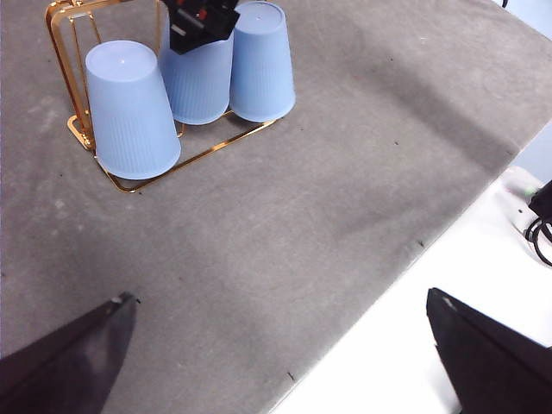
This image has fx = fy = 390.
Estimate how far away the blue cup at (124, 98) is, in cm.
34.9
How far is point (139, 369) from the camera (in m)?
0.343
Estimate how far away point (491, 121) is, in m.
0.627
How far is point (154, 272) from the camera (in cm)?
39.0
